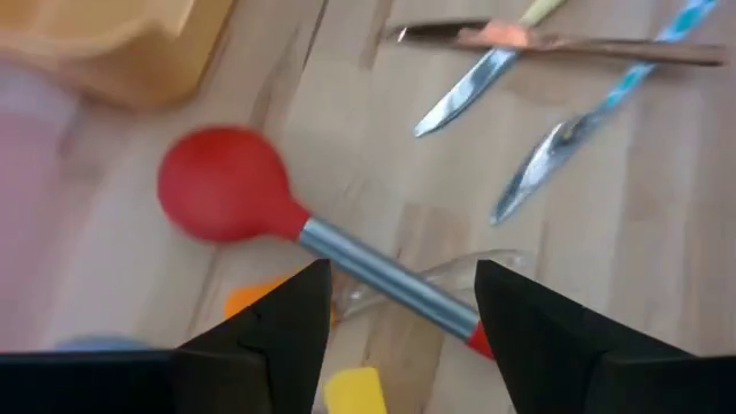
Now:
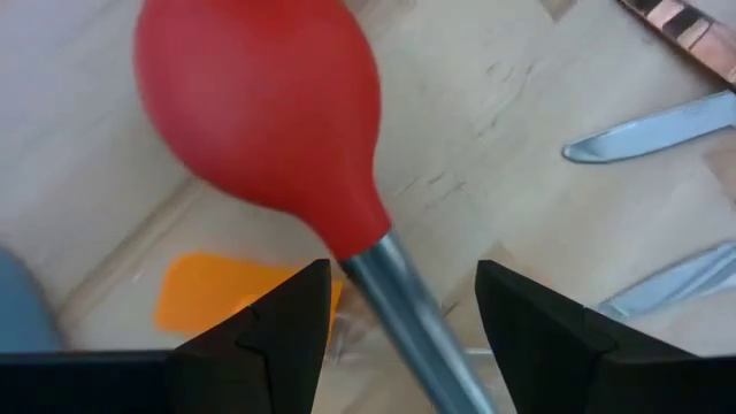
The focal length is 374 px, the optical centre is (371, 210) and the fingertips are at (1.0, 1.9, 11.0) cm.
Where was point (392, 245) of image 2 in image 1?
[323, 221]
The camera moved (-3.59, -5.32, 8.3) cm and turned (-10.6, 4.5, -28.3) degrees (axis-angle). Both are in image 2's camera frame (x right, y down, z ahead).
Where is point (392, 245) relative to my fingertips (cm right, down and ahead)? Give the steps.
Match in image 1: (323, 221)
Lens distortion: small
Corrected for the turn = (323, 221) rotated by (10.6, -4.5, 28.3) degrees = (310, 122)
Parallax in y = 122 - 245 = -123 px
Pixels from centre = 122 - 210 = -88 px
Depth = (focal length · move down - pixels from centre · move ahead) / parallax = (374 · (-5.32) - (-88) · 8.3) / (-123) = (-1989.68 - (-730.4)) / (-123) = -1259.28 / (-123) = 10.2 cm
Right of the camera = (x - centre x) · depth / focal length = (392 - 371) · 10.2 / 374 = 0.6 cm
Down from the camera = (y - centre y) · depth / focal length = (245 - 210) · 10.2 / 374 = 1.0 cm
From the fingertips = (right, down, depth) - fingertips = (0.6, 1.0, 10.2) - (1.0, 1.9, 11.0) = (-0.4, -0.9, -0.8) cm
Between the fingers? maybe
